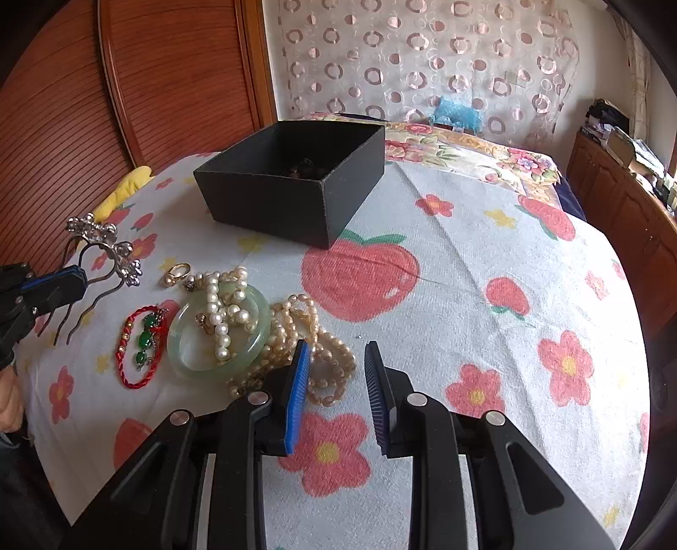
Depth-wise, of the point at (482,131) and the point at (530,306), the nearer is the point at (530,306).
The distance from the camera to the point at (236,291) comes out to 15.0 centimeters.
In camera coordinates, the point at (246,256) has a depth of 19.3 centimeters.
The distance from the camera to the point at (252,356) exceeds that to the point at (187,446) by 7.1 centimeters.
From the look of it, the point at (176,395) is 12.4 centimeters from the camera.
